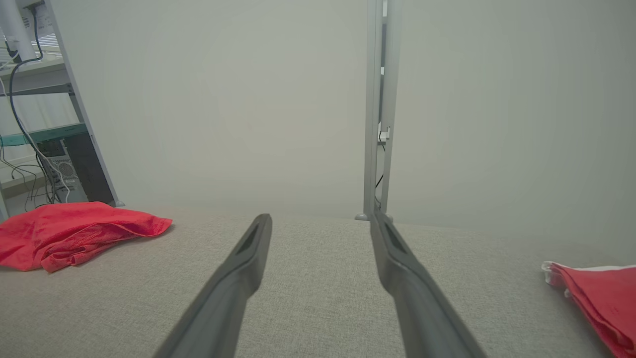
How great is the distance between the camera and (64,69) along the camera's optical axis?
0.772 meters

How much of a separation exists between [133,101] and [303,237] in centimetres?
76.7

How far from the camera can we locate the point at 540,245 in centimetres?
37.0

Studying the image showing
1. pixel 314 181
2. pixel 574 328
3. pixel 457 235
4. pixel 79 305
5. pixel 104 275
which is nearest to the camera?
pixel 574 328

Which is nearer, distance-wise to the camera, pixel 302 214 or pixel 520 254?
pixel 520 254

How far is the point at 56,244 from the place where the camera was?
340 mm

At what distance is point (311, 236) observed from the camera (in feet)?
1.312

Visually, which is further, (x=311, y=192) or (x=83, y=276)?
(x=311, y=192)

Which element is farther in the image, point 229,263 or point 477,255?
point 477,255

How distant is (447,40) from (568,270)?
0.511 m

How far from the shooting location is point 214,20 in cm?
64.8

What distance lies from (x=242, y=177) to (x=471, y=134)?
0.661m

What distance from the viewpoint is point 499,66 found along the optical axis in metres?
0.540

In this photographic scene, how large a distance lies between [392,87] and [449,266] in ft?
1.510

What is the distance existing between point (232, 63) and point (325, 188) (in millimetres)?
443

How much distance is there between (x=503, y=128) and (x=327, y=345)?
0.631m

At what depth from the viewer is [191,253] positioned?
1.192 feet

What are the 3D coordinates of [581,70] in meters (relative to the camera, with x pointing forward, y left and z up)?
(0.498, -0.573, 0.233)

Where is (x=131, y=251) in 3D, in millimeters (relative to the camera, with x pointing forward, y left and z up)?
(376, 289, -114)

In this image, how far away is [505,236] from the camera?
0.400 m

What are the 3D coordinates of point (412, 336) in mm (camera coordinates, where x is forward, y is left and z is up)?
(62, -25, -41)

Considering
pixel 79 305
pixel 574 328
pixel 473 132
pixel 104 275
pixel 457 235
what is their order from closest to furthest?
pixel 574 328
pixel 79 305
pixel 104 275
pixel 457 235
pixel 473 132

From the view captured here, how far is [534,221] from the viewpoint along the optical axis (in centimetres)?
63.2
